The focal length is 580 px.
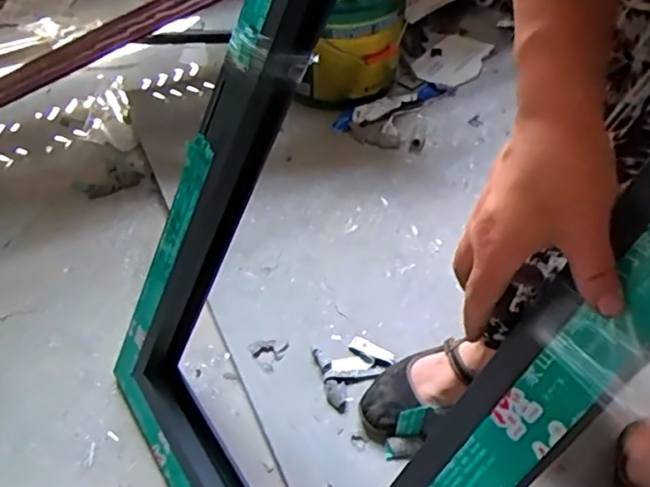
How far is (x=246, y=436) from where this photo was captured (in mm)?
792

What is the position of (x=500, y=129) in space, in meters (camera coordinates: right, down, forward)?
(0.366, -0.240, 1.267)

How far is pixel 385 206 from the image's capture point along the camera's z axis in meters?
1.119

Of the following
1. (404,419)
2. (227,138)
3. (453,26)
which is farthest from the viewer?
(453,26)

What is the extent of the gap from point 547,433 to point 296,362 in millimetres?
519

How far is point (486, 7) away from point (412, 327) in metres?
1.051

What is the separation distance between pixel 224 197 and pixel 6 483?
499 millimetres

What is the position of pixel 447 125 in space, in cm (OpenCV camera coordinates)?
(26.0, -25.4, 128.4)

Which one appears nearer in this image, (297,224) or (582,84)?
(582,84)

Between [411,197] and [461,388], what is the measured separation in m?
0.445

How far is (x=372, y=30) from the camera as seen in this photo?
3.932 feet

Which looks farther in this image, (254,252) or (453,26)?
(453,26)

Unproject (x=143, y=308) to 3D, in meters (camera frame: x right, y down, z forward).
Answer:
(-0.249, 0.089, 0.771)

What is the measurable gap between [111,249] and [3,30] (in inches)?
36.19

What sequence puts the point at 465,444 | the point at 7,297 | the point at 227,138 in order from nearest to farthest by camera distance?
the point at 465,444 → the point at 227,138 → the point at 7,297

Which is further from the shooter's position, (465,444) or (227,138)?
(227,138)

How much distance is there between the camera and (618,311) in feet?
1.166

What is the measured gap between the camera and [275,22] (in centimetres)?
56.7

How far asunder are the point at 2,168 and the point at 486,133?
104.9 centimetres

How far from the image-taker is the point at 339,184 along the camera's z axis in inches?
45.69

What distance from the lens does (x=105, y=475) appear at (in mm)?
752

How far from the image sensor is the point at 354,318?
93.2cm

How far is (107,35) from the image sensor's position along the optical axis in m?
1.069
